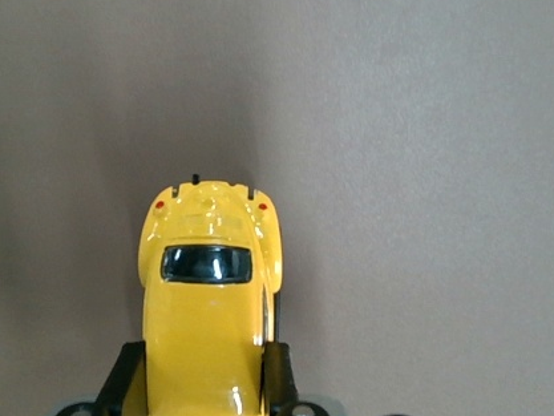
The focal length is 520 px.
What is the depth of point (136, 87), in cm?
19.0
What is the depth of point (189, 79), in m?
0.19
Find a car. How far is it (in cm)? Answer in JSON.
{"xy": [210, 251], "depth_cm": 14.9}
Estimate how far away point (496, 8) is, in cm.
17.9
